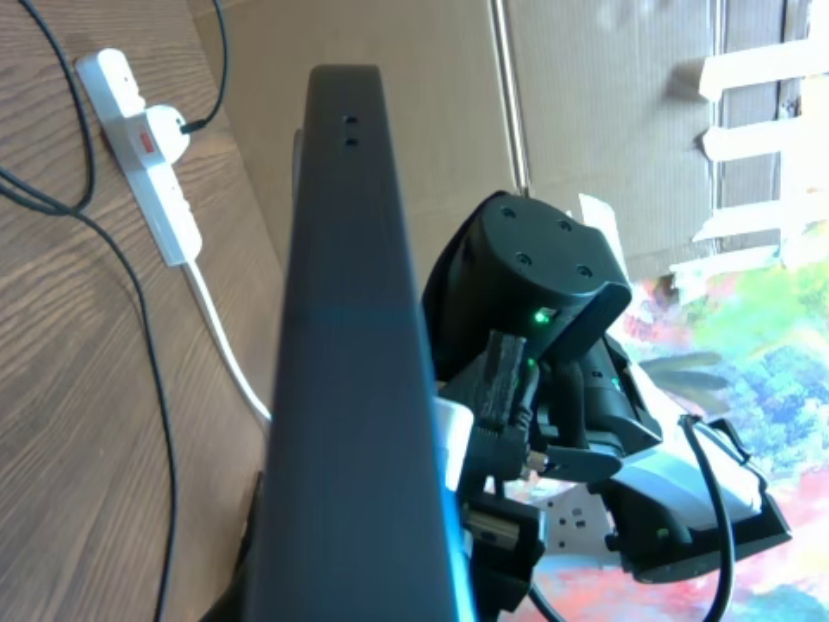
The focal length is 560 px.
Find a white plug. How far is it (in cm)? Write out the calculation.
Position in the image: (147, 139)
Edges: (108, 48), (200, 247)
Apparent span = √((200 − 108)² + (247 − 48)²) = 219 px
Actual span ≈ 20.3 cm
Distance = focal length × actual span / apparent span = 560 × 20.3 / 219 = 51.9 cm
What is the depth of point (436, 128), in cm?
87.6
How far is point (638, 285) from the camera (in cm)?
101.1
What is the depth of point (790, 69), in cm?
83.0
